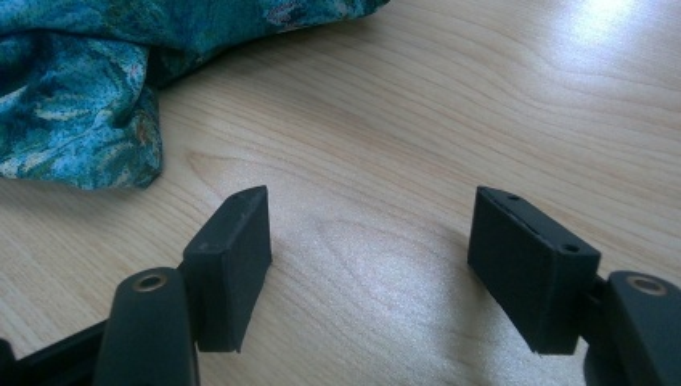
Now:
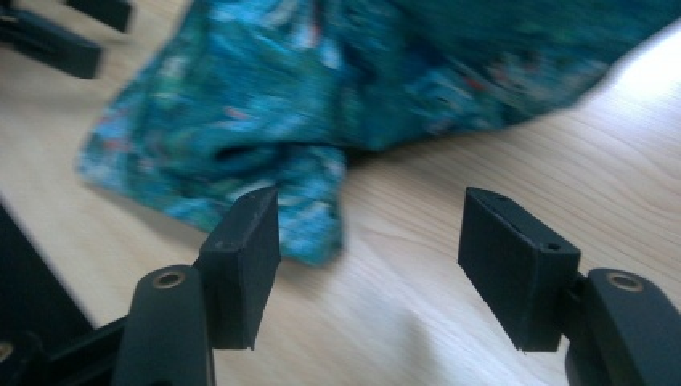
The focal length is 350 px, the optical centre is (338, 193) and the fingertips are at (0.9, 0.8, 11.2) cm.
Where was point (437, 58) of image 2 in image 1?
out of view
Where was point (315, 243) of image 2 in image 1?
[90, 161]
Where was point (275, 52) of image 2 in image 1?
out of view
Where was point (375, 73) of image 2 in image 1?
out of view
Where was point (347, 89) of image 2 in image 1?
out of view
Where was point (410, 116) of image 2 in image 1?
[240, 1]
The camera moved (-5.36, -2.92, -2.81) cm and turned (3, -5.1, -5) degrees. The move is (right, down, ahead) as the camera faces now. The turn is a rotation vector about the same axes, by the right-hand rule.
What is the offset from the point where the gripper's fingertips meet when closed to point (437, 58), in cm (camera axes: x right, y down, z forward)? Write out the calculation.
Same point in image 1: out of view, so can't triangulate
Estimated depth ≈ 15.7 cm
Right of the camera = (x - centre x) × depth / focal length = (437 - 338) × 15.7 / 350 = 4.4 cm
Down from the camera = (y - centre y) × depth / focal length = (58 - 193) × 15.7 / 350 = -6.1 cm
From the fingertips = (right, down, depth) - fingertips = (4.4, -6.1, 15.7) - (0.9, 0.8, 11.2) = (3.5, -6.9, 4.5) cm
Between the fingers? no
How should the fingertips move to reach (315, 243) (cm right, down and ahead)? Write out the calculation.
Same point in image 1: (90, 161)
Lens distortion: small
Without the rotation = (90, 161) rotated by (-3, 5.1, 5) degrees = (138, 162)
Shift in x = 138 - 315 = -177 px
Pixels from centre = 138 - 338 = -200 px
Depth = (focal length × move right - pixels from centre × move ahead) / shift = (350 × (-5.36) - (-200) × (-2.81)) / (-177) = (-1876 - 562) / (-177) = -2438 / (-177) = 13.8 cm
Right of the camera = (x - centre x) × depth / focal length = (315 - 338) × 13.8 / 350 = -0.9 cm
Down from the camera = (y - centre y) × depth / focal length = (243 - 193) × 13.8 / 350 = 2.0 cm
From the fingertips = (right, down, depth) - fingertips = (-0.9, 2.0, 13.8) - (0.9, 0.8, 11.2) = (-1.8, 1.2, 2.6) cm
Between the fingers? no
